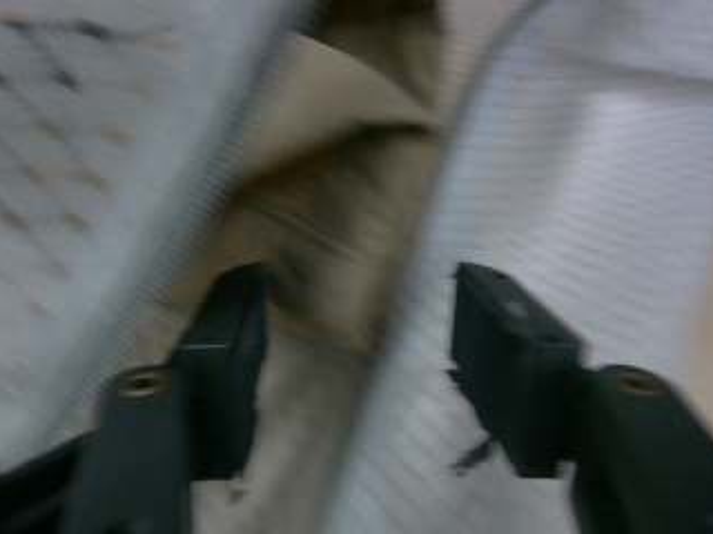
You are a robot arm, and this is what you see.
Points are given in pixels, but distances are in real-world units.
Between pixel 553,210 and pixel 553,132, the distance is 3.3 cm.
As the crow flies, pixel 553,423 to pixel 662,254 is 10.1 cm.
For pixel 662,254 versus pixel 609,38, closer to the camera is pixel 662,254.
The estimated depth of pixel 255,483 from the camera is 11.2 cm.
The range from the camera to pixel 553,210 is 15.8 cm.
